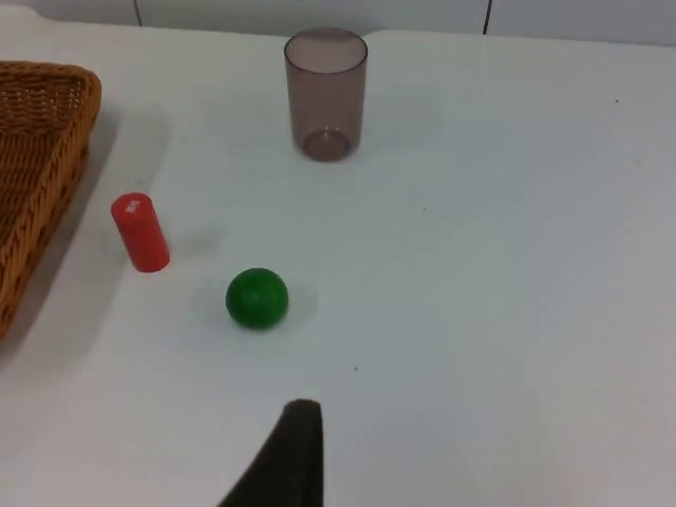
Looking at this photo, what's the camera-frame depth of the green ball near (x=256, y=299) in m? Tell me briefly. Roughly 0.44 meters from the viewpoint.
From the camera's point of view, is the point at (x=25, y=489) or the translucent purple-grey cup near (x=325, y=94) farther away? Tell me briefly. the translucent purple-grey cup near (x=325, y=94)
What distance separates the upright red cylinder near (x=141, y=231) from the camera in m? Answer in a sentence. It's about 0.46 meters away.
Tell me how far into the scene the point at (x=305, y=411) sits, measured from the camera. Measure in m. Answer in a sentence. The camera is 0.11 meters from the point at (x=305, y=411).
